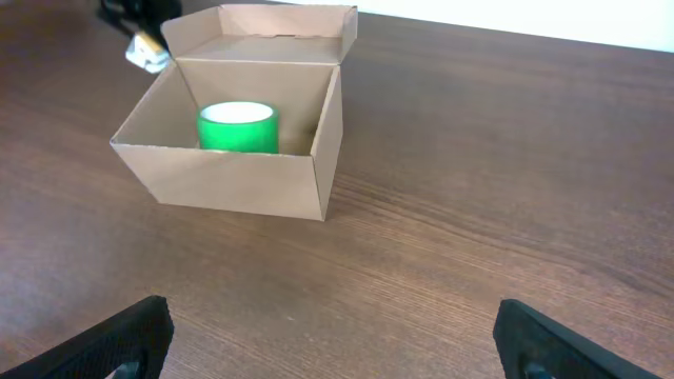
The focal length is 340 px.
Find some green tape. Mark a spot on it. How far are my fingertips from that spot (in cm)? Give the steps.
Where the fingertips would meet: pixel (333, 313), depth ≈ 9.5 cm
Green tape: pixel (237, 124), depth ≈ 34.0 cm
Forward = object depth - fingertip depth = 34.0 - 9.5 = 24.5 cm
Right of the fingertips ≈ -9.6 cm
Down from the fingertips ≈ -9.8 cm
Distance = sqrt(forward^2 + right^2 + down^2) = sqrt(24.5^2 + (-9.6)^2 + (-9.8)^2) = 28.1 cm
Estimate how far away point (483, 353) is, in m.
0.28
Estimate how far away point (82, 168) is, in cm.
43.0
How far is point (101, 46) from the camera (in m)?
0.62
